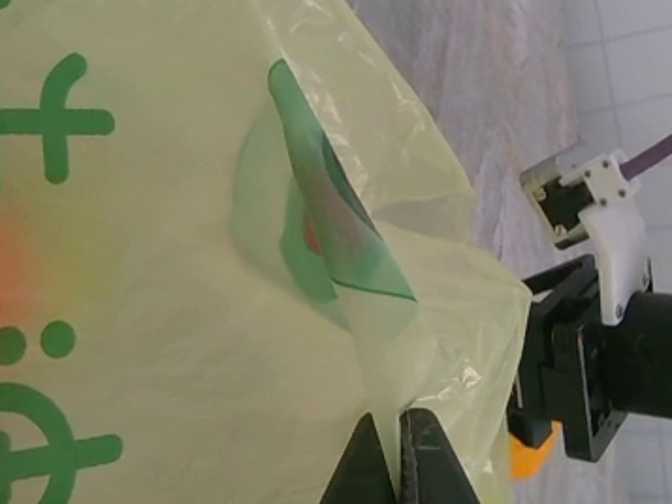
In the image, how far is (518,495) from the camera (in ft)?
1.704

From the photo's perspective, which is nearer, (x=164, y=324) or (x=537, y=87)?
(x=164, y=324)

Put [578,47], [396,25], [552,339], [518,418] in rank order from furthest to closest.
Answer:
[578,47]
[396,25]
[518,418]
[552,339]

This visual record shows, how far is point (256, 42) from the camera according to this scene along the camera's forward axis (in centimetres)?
22.5

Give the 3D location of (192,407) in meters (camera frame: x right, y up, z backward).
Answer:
(-0.039, -0.042, -0.210)

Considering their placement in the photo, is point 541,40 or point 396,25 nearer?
point 396,25

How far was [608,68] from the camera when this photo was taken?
77.5 cm

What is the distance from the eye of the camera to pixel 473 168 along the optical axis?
0.525m

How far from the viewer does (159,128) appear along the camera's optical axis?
0.213 metres

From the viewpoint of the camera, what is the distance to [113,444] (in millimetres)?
206

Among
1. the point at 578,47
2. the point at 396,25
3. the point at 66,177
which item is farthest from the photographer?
the point at 578,47

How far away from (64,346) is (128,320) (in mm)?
18

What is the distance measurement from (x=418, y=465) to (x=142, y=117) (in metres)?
0.161

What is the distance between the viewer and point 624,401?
320mm

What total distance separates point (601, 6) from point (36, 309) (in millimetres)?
743

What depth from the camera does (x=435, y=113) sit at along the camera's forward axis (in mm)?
488

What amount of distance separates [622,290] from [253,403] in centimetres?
17.8

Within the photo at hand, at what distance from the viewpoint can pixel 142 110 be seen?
21.3cm

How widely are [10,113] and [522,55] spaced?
0.515m

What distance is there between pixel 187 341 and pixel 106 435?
0.032 m

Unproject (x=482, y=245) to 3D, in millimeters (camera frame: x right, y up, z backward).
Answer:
(105, 5, -521)

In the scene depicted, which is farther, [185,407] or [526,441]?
[526,441]

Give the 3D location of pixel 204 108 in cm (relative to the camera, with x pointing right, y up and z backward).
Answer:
(-3.9, 4.2, -21.8)
